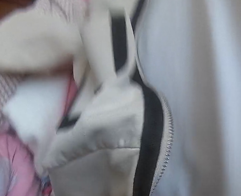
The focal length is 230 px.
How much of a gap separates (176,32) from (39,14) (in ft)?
1.238

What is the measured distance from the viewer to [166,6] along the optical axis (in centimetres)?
22.3

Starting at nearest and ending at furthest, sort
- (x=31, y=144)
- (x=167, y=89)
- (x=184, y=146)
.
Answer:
1. (x=184, y=146)
2. (x=167, y=89)
3. (x=31, y=144)

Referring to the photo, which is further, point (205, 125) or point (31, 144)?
point (31, 144)

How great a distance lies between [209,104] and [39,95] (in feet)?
1.080

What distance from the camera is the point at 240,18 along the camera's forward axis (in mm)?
139

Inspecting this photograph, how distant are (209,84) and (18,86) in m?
0.369

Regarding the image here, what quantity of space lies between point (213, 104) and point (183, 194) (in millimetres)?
63

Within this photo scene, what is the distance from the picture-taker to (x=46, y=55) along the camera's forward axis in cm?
42.2

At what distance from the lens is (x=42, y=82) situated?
413 mm

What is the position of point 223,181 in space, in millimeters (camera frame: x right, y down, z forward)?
(59, 46, 117)

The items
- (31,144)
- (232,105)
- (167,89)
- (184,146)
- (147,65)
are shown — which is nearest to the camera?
(232,105)

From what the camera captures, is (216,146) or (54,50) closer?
(216,146)

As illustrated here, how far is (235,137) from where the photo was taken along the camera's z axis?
119mm

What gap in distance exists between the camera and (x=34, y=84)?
0.411 m

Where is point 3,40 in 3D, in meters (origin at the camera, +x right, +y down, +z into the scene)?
(-0.242, -0.131, 0.435)

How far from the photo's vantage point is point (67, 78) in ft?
1.404

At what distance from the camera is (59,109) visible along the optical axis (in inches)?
16.37

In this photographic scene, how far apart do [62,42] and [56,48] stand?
15mm

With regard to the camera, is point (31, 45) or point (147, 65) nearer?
point (147, 65)

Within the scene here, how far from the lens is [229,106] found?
12.8cm

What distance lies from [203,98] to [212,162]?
0.044m

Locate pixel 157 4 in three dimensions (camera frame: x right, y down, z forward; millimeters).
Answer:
(38, -104, 240)
